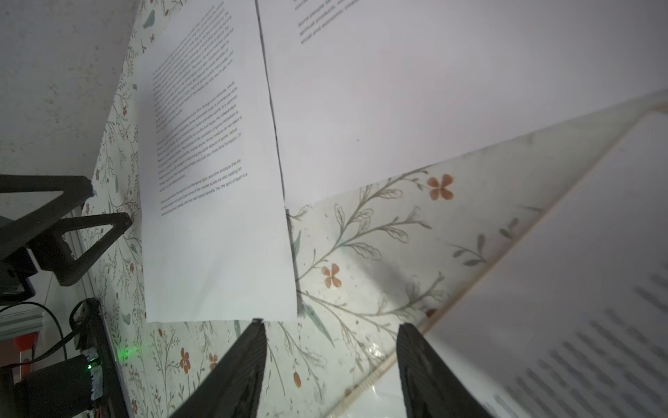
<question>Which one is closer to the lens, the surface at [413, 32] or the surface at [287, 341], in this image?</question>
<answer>the surface at [413, 32]</answer>
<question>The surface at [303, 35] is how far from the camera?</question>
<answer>0.158 meters</answer>
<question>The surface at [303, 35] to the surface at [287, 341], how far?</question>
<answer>0.191 meters</answer>
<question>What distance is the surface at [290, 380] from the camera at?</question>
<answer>0.151 meters</answer>
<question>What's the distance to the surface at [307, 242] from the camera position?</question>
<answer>0.148 meters</answer>
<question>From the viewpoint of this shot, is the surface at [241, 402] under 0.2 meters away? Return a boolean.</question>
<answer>true</answer>
